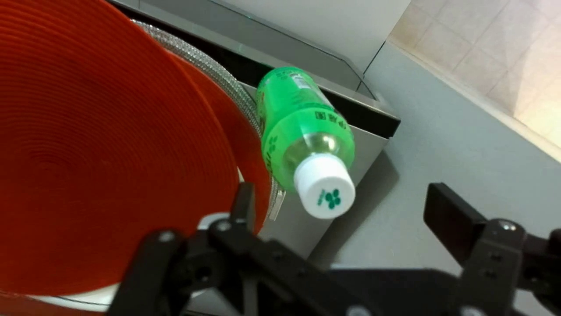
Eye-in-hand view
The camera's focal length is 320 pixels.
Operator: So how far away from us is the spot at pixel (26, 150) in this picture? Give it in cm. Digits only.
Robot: 29.5
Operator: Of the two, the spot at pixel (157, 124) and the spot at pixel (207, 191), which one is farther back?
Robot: spot at pixel (207, 191)
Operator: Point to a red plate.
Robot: (110, 154)
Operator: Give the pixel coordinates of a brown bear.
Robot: can't see any brown bear
